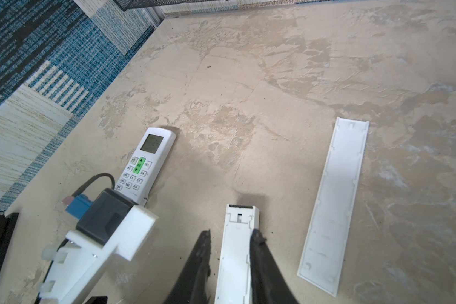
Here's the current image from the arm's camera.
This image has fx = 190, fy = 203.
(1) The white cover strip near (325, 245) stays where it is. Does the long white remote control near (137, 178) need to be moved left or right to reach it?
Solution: Right
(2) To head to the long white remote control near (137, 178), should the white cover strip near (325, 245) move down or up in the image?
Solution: Up
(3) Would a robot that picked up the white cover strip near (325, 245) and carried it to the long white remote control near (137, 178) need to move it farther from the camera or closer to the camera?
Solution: Farther
